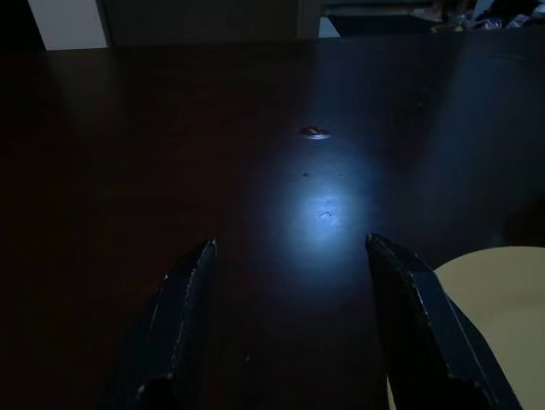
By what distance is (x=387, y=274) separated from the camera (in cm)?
9.5

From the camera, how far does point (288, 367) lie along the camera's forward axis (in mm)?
193

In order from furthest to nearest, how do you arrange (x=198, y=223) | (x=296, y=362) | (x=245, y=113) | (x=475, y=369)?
(x=245, y=113) > (x=198, y=223) > (x=296, y=362) > (x=475, y=369)

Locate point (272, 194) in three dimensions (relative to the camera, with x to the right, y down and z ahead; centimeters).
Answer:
(0.0, -0.8, 29.5)

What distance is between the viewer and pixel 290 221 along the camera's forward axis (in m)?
0.272

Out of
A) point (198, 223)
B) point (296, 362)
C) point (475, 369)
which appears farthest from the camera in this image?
point (198, 223)

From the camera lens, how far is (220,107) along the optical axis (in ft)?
1.309

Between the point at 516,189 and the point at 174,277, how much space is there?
0.971ft

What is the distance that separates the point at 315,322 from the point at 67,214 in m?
0.187

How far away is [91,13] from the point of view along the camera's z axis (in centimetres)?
85.9

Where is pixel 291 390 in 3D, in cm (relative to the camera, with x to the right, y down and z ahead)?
(0.9, 8.6, 18.5)

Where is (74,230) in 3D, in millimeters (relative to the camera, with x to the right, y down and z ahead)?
(-133, 17, 263)

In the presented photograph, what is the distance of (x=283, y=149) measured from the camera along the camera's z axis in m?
0.343

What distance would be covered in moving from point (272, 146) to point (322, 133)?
0.050 meters

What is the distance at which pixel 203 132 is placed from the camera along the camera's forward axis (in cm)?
36.2

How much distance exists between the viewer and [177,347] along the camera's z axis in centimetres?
7.0

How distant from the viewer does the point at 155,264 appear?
240 millimetres

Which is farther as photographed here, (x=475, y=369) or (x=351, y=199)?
(x=351, y=199)

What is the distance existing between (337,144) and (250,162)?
0.262 ft

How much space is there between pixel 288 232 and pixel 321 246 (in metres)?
0.024

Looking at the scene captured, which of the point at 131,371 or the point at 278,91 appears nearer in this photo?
the point at 131,371

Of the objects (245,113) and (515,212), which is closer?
(515,212)

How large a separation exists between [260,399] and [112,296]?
0.101 m
